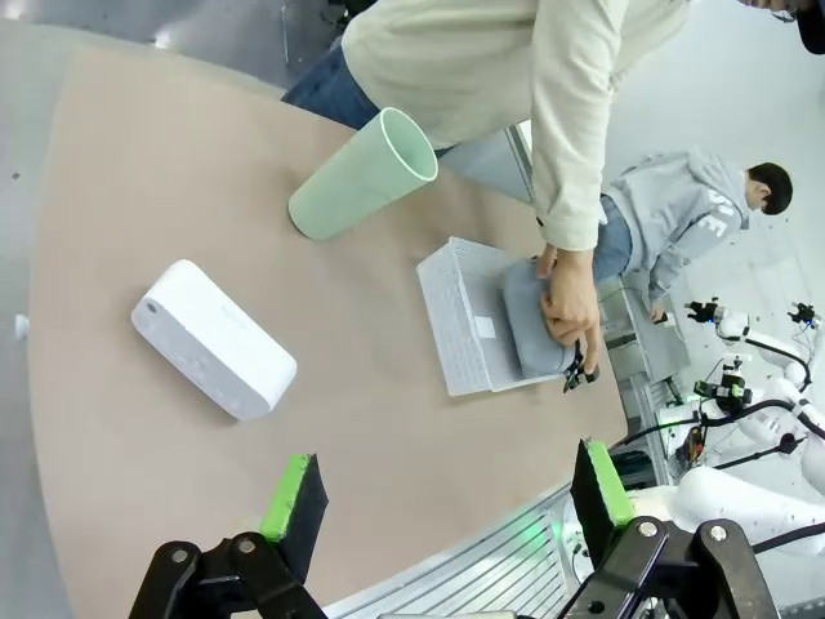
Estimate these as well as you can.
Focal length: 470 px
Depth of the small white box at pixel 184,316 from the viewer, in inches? 12 inches
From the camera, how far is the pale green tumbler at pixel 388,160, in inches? 17 inches
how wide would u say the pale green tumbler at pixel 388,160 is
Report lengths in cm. 8 centimetres
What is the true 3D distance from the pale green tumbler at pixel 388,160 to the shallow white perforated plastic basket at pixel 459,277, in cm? 21 centimetres
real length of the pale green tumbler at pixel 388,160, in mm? 176 millimetres
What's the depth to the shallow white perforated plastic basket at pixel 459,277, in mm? 599 millimetres
